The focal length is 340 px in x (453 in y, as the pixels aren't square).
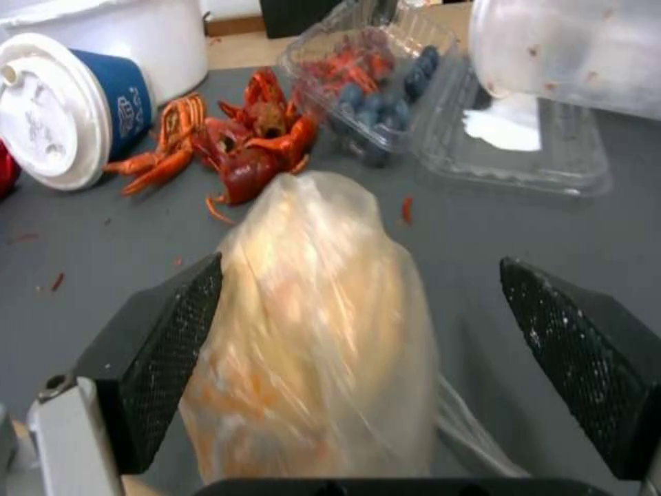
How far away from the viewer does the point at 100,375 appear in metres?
0.07

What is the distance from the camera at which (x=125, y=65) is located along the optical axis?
0.33m

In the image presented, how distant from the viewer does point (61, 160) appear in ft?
0.91

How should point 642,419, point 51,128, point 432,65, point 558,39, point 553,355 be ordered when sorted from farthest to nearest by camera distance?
1. point 432,65
2. point 51,128
3. point 558,39
4. point 553,355
5. point 642,419

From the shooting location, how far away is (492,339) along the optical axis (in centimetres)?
14.1

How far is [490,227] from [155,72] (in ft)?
1.28

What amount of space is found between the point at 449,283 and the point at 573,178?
4.08 inches

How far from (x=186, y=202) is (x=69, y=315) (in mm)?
93

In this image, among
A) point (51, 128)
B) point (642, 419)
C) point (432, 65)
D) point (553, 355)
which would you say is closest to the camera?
point (642, 419)

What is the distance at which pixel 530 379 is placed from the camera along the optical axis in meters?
0.13

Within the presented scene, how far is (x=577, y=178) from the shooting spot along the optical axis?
0.20 metres

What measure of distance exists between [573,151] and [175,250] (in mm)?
265

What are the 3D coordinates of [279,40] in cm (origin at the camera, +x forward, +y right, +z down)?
(56.9, -8.9, -26.5)

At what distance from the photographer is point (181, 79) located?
0.42m

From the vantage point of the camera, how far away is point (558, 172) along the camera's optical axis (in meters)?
0.20

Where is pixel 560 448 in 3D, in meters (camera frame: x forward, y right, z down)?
(0.110, 0.077, 0.051)

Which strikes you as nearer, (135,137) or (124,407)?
(124,407)

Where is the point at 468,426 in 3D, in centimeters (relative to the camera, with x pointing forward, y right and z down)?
(11.9, 5.0, 4.9)

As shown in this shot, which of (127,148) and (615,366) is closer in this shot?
(615,366)

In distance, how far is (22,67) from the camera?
256 millimetres

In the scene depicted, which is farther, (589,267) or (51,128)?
(51,128)

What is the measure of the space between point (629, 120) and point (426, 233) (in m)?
0.18

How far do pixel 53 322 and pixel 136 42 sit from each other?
0.28 meters
